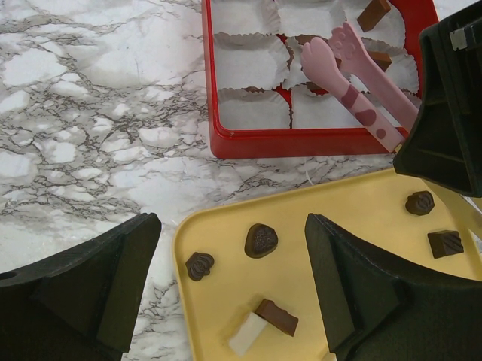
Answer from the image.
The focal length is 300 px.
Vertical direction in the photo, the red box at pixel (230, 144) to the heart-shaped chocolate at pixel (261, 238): down.
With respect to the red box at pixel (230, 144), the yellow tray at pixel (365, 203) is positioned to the right in the frame.
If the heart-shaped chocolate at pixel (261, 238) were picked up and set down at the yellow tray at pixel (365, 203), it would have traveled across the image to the right.
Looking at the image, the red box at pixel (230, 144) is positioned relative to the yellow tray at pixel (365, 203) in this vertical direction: up.
